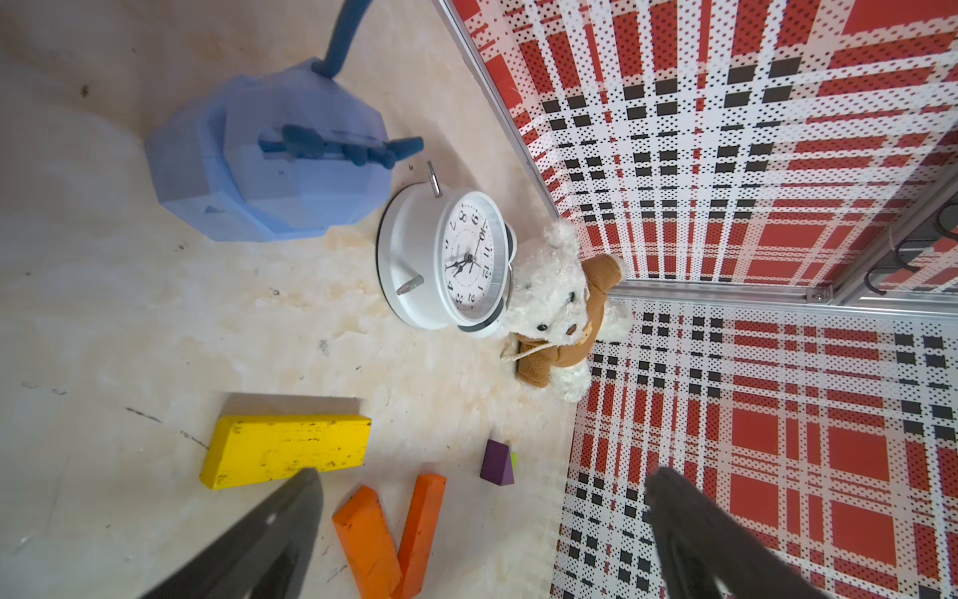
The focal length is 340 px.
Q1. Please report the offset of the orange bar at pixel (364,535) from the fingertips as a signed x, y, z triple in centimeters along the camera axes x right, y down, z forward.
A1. (-8.4, 10.8, 14.3)

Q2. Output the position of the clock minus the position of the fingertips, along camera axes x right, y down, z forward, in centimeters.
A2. (-2.6, -8.9, 15.3)

